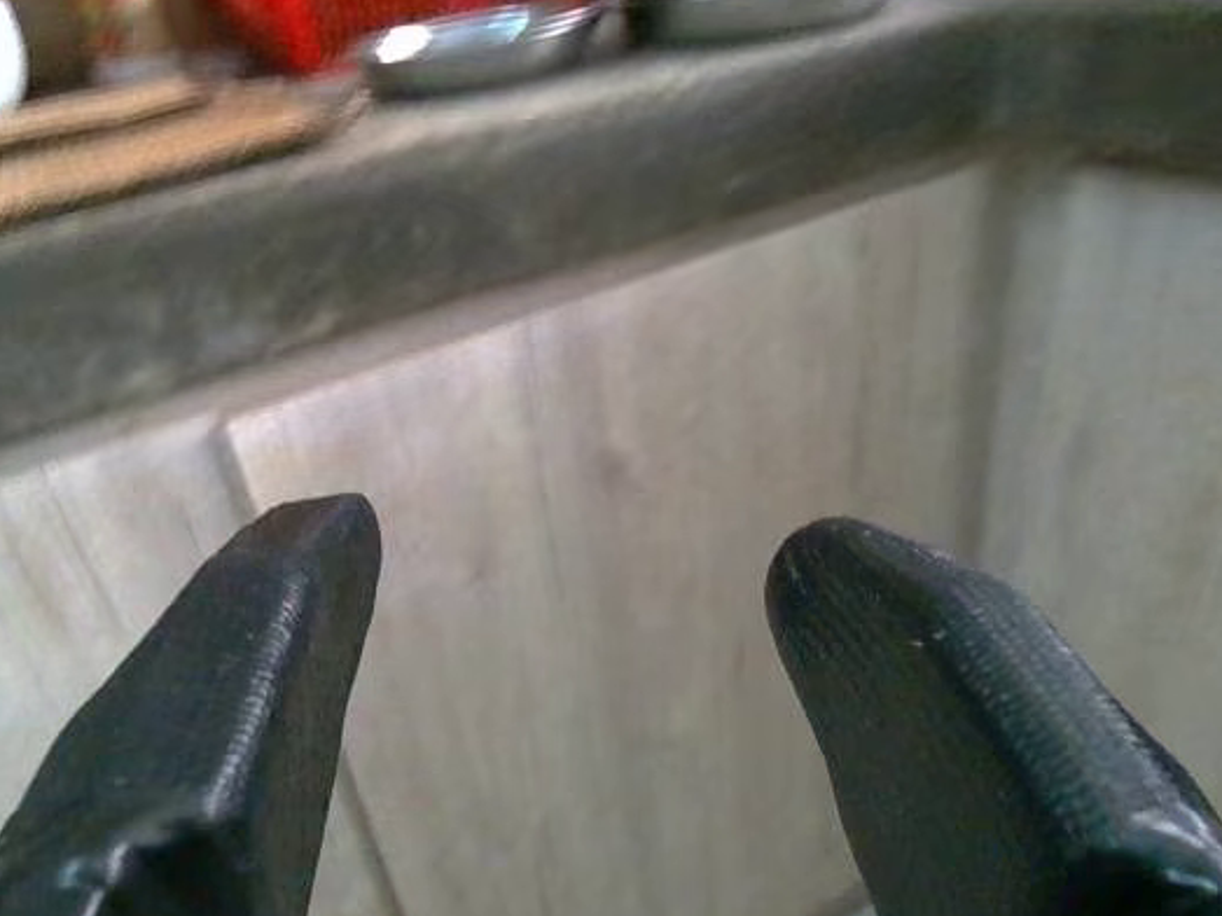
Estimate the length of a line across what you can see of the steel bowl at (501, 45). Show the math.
Physical span ≈ 13.1 cm
Edge pixels: (366, 70), (591, 29)
Apparent span = √((591 − 366)² + (70 − 29)²) = 229 px
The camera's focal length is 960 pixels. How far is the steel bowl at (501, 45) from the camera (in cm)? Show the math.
Depth = focal length × physical span / apparent span = 960 × 13.1 / 229 = 54.9 cm
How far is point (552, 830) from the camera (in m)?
0.655
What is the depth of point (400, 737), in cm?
55.9
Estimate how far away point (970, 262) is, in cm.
60.6
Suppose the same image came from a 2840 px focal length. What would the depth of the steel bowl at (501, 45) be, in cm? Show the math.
Depth = focal length × physical span / apparent span = 2840 × 13.1 / 229 = 162.5 cm
